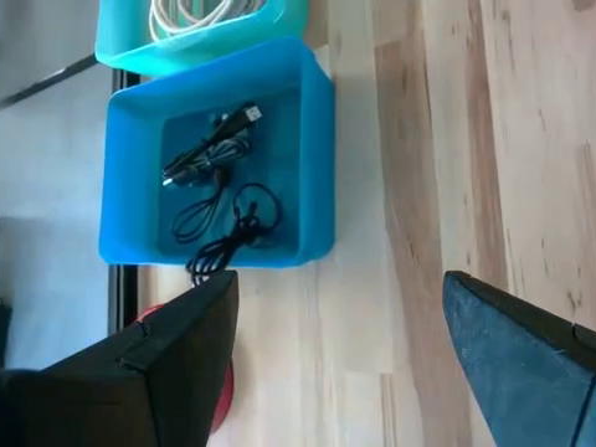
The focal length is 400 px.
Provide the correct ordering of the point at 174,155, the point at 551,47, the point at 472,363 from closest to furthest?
the point at 472,363 → the point at 551,47 → the point at 174,155

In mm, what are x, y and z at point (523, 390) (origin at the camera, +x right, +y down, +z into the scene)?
(39, 29, 69)

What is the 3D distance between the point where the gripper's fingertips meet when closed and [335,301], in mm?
253

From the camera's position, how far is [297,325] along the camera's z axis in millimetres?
374

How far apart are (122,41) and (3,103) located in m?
2.699

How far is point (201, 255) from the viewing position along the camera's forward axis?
0.305 m

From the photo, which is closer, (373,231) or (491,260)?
(491,260)

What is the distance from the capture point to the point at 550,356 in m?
0.063

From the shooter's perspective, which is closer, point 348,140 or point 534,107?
point 534,107

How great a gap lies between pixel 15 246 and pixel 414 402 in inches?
103.03

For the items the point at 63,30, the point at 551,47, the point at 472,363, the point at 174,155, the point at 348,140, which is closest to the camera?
the point at 472,363

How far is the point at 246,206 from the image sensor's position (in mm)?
415

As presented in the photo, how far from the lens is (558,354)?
2.46 inches

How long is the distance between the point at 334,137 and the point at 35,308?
7.691ft

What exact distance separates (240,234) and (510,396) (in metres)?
0.303

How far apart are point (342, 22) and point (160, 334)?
38.3 cm

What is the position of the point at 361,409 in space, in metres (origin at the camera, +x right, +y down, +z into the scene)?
(0.054, 0.156, 0.334)

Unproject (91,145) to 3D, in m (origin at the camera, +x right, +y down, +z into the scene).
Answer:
(-1.034, -0.389, 2.023)

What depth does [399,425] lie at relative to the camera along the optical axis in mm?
317

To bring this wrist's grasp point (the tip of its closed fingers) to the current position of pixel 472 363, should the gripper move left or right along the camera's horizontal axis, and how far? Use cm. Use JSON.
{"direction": "right", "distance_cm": 2.6}

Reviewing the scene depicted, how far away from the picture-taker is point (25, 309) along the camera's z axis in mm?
2193

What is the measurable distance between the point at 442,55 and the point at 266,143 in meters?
0.182

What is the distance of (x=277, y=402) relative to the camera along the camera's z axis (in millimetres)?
375

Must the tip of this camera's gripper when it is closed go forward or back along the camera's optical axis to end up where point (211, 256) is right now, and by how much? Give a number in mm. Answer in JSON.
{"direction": "forward", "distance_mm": 210}

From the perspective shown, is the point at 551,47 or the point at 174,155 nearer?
the point at 551,47

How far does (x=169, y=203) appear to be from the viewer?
47.5cm

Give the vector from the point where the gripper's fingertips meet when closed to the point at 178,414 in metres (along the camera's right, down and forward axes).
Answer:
(-0.033, 0.013, -0.040)
